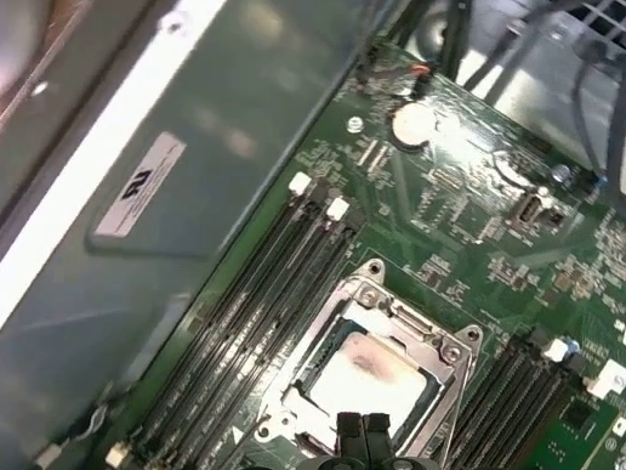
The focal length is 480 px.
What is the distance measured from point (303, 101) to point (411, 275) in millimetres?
93

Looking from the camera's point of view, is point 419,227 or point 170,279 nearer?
point 170,279

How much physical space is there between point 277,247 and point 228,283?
1.13 inches

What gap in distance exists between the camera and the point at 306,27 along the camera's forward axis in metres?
0.156

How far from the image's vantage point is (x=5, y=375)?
0.398ft

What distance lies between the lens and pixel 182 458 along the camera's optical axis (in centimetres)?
22.5

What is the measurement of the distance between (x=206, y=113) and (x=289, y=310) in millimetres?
119

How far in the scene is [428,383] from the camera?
21.7cm

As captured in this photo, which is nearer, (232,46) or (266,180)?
(232,46)

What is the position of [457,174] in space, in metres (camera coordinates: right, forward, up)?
(0.069, 0.228, 0.029)

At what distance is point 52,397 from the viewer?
0.527 feet

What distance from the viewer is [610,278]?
0.220 meters

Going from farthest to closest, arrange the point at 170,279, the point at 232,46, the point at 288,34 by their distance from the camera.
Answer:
the point at 170,279 → the point at 288,34 → the point at 232,46

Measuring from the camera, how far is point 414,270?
8.93 inches

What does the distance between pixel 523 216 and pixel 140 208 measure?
16.4 cm

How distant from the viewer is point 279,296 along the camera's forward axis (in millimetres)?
229

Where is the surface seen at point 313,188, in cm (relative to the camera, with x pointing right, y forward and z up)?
(0.1, 21.6, 2.0)

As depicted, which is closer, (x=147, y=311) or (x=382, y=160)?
(x=147, y=311)

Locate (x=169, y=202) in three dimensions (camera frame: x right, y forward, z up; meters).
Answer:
(-0.043, 0.145, 0.010)

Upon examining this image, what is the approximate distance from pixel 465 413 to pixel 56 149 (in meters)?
0.201

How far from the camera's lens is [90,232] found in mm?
115

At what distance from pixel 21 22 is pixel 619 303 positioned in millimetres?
324

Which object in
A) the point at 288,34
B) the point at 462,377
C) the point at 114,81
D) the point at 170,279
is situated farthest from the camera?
the point at 462,377
